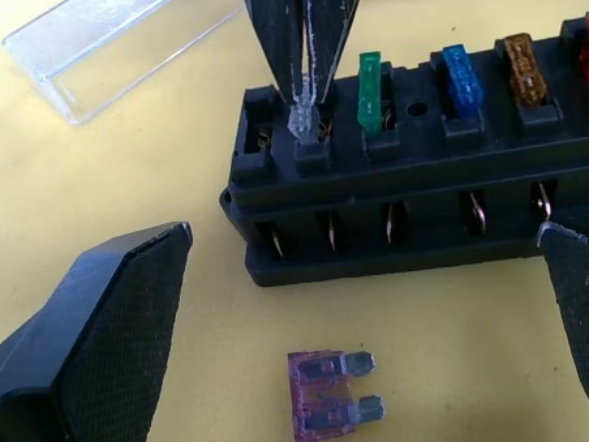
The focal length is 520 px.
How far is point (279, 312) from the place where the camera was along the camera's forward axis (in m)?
0.128

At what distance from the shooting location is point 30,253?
15.9 cm

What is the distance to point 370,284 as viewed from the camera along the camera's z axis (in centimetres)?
12.7

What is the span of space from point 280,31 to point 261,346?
2.81 inches

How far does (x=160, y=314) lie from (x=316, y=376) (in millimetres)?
41

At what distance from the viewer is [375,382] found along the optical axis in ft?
0.368

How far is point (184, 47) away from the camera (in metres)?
0.200

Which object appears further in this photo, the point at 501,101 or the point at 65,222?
the point at 65,222

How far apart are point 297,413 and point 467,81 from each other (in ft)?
0.257

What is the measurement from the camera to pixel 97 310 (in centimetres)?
6.8

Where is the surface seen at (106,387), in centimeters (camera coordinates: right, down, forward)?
(-2.4, 2.2, 6.8)

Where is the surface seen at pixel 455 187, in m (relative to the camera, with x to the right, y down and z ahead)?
(0.035, -0.007, 0.110)

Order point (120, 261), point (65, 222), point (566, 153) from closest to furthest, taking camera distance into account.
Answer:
point (120, 261)
point (566, 153)
point (65, 222)

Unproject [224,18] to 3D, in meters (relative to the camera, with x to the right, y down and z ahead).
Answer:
(-0.028, -0.081, 0.204)

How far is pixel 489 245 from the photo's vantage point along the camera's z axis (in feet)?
0.378

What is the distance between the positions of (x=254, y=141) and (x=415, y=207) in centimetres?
4.1

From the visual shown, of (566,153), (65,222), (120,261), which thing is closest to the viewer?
(120,261)

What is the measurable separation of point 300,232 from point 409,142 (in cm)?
3.3

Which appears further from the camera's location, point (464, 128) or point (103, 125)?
point (103, 125)

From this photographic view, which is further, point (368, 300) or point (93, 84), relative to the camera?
point (93, 84)

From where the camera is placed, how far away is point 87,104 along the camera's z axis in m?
0.195

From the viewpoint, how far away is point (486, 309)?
116mm

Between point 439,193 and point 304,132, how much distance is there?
32mm
